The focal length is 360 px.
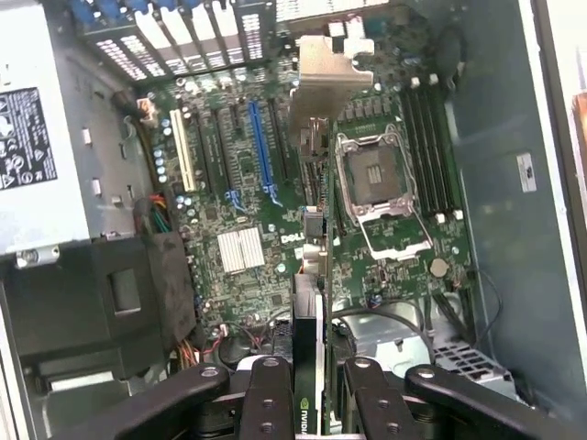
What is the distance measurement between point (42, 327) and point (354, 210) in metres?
0.293

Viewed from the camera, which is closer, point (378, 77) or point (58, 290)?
point (58, 290)

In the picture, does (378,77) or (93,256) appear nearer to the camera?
(93,256)

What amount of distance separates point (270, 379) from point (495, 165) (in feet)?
1.045

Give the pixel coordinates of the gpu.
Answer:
(312, 267)

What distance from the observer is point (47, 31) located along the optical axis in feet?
0.802

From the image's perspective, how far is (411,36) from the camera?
39.5 centimetres

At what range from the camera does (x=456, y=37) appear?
1.143 ft

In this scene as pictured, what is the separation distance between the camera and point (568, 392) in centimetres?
28.2

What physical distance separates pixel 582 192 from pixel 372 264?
7.84 inches

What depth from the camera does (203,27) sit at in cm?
30.5

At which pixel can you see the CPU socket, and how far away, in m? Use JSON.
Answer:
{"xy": [378, 179], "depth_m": 0.394}

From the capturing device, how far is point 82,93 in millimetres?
274

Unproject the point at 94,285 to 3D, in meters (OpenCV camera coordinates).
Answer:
(-0.135, 0.042, 0.244)

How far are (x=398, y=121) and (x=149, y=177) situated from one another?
27.6 centimetres

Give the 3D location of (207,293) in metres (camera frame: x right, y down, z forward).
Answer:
(-0.092, 0.076, 0.393)

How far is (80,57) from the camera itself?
28.1 cm

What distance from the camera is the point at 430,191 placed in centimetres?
39.5

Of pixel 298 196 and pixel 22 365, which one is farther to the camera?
pixel 298 196
